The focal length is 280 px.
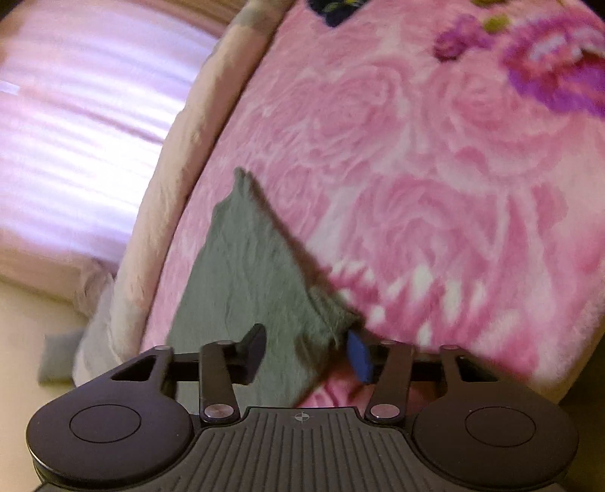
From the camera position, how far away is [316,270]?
0.189 m

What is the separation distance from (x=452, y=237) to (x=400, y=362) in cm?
6.6

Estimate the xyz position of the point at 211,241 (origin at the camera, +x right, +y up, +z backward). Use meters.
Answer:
(-0.118, 0.028, -0.355)

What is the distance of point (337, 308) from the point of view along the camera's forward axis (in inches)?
6.15

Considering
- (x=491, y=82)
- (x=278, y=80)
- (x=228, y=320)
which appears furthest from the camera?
(x=278, y=80)

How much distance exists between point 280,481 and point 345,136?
21.4 cm

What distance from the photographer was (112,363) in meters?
0.815

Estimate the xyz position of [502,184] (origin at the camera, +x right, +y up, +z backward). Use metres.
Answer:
(0.087, 0.034, -0.097)

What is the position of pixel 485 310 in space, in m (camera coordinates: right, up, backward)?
(0.073, -0.019, -0.095)

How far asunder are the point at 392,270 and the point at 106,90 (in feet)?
6.312

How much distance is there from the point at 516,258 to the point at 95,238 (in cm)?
210.4

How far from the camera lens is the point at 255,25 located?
1.710 ft

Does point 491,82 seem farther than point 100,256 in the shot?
No

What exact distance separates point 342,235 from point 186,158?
587mm

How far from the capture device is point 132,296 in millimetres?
729

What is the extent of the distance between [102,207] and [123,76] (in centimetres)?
86.6

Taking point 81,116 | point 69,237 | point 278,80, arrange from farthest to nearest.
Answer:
point 69,237 > point 81,116 > point 278,80

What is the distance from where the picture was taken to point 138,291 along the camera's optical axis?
718 millimetres

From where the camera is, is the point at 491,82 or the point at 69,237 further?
the point at 69,237

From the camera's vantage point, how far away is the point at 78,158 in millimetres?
1278

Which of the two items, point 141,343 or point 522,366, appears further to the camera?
point 141,343

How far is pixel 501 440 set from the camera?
3.9 centimetres

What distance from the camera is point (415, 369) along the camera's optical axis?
0.084 meters
